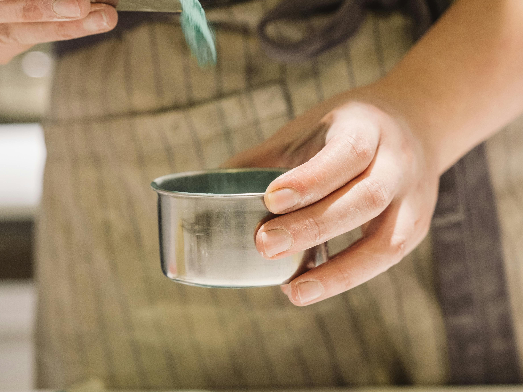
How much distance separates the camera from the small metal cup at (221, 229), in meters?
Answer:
0.568
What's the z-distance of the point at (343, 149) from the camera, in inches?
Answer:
23.2
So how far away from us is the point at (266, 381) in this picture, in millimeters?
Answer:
859
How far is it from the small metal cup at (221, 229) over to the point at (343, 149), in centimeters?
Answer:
7.5
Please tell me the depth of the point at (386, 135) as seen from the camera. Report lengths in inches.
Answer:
24.5
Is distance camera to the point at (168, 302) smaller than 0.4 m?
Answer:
No.
